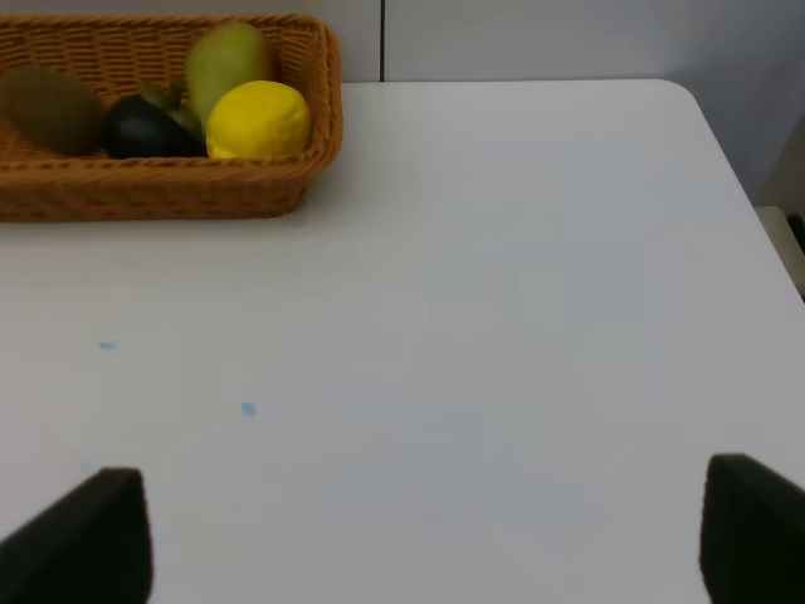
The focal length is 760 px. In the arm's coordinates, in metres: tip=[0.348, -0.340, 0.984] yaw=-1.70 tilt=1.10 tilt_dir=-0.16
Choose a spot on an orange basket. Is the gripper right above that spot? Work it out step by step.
Orange basket: pixel (165, 189)
Spot straight below the gripper: below the picture
Offset right in the picture ≈ -0.145 m
Offset up in the picture ≈ 0.328 m
Picture right, in the arm's axes = (cos(yaw), sin(yaw)) = (cos(-1.70), sin(-1.70)) = (-0.129, -0.992)
Picture up, in the arm's axes = (-sin(yaw), cos(yaw)) = (0.992, -0.129)
Move = offset right × picture right + offset up × picture up = -0.145 × (-0.129, -0.992) + 0.328 × (0.992, -0.129) = (0.344, 0.102) m
New position = tip + move = (0.348, -0.340) + (0.344, 0.102) = (0.692, -0.238) m
Distance to move = √(0.344² + 0.102²) = 0.359 m
Lined up (within 0.02 m)? 0.359 ≥ 0.02, so no
